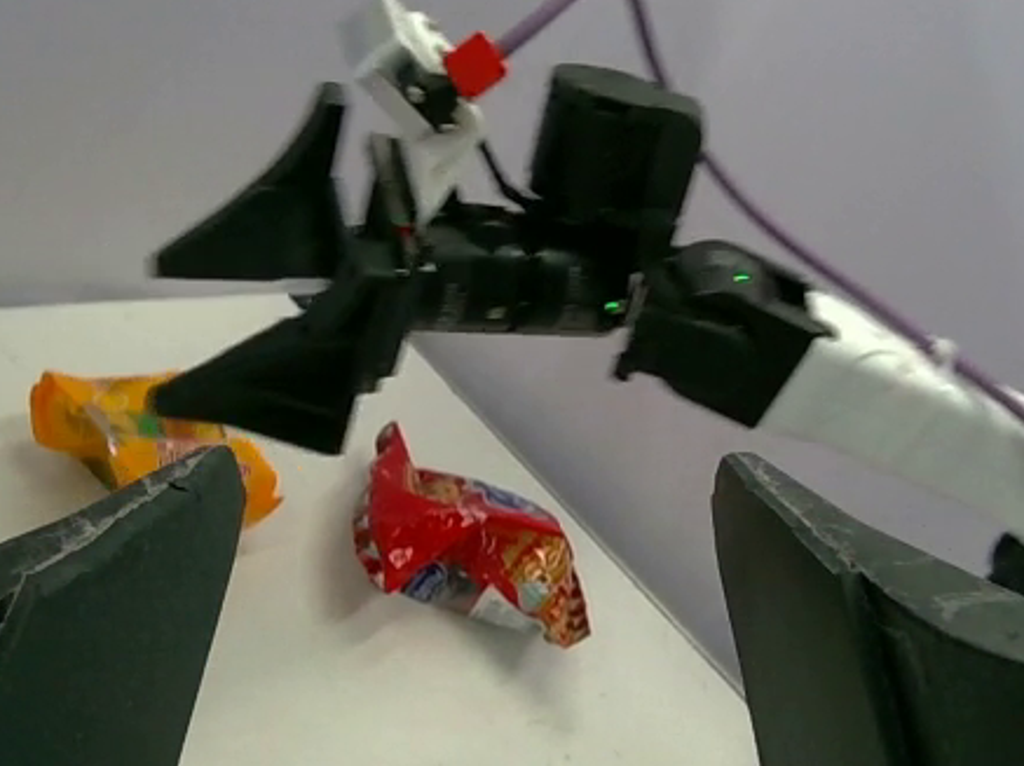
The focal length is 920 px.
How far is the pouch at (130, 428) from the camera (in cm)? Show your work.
Real size ≈ 18.2 cm
Edges: (30, 400), (273, 468)
Size in the image = √((273 − 30)² + (468 − 400)²) = 252 px
Distance = focal length × real size ÷ size in the image = 920 × 18.2 ÷ 252 = 66.4 cm
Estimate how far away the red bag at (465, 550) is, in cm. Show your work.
Real size ≈ 21.4 cm
Edges: (365, 492), (590, 622)
Size in the image = √((590 − 365)² + (622 − 492)²) = 260 px
Distance = focal length × real size ÷ size in the image = 920 × 21.4 ÷ 260 = 75.7 cm
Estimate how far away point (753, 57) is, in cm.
85.3
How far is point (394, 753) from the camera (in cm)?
65.7
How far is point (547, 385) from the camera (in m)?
1.053
